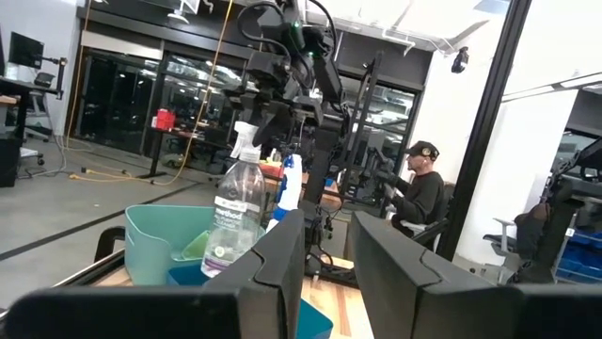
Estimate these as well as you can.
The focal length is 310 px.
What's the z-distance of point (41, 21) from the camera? About 171.8 inches
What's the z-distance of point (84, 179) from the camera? About 151.3 inches
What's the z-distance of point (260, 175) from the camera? About 20.0 inches
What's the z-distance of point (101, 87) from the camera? About 204.3 inches
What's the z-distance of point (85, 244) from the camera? About 92.1 inches
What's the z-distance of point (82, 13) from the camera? About 192.5 inches
